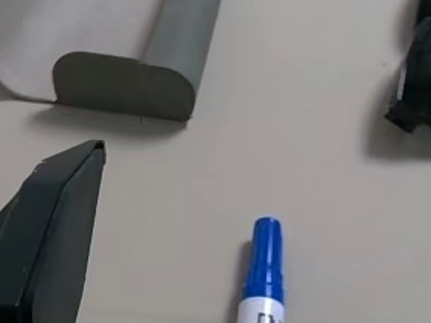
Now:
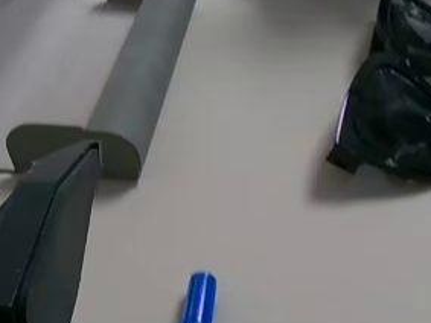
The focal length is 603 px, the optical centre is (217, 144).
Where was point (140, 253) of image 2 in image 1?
[197, 195]
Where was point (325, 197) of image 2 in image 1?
[381, 153]
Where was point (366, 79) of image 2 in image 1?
[422, 42]
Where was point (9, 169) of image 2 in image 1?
[52, 100]
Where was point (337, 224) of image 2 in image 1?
[394, 180]
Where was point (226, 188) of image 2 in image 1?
[279, 136]
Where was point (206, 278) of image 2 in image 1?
[272, 223]
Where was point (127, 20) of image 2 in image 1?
out of view
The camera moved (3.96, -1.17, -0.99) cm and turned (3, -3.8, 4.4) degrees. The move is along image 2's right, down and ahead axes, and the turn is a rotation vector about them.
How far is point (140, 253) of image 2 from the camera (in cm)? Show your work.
In image 1: (197, 195)
Lens distortion: small
Corrected for the turn = (197, 195) rotated by (-3, 3.8, -4.4) degrees = (242, 227)
Disparity in x = 242 - 140 = 102 px
Pixels from centre = 242 - 217 = 25 px
Depth = (focal length * move right - pixels from centre * move ahead) / disparity = (603 * 3.96 - 25 * (-0.99)) / 102 = (2387.88 - (-24.75)) / 102 = 2412.63 / 102 = 23.7 cm
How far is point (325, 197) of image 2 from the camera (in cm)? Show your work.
In image 1: (381, 153)
Lens distortion: small
Corrected for the turn = (381, 153) rotated by (-3, 3.8, -4.4) degrees = (427, 171)
Disparity in x = 427 - 325 = 102 px
Pixels from centre = 427 - 217 = 210 px
Depth = (focal length * move right - pixels from centre * move ahead) / disparity = (603 * 3.96 - 210 * (-0.99)) / 102 = (2387.88 - (-207.9)) / 102 = 2595.78 / 102 = 25.4 cm
